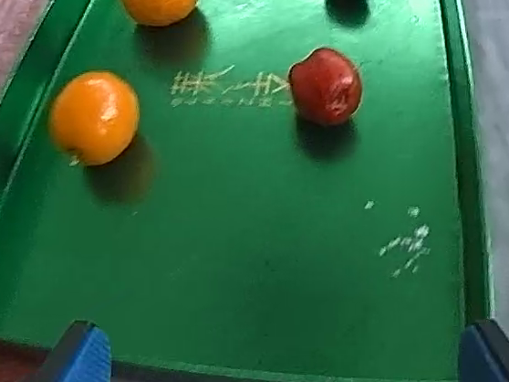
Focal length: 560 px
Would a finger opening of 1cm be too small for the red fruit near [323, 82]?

yes

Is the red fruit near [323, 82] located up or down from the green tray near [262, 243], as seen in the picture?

up

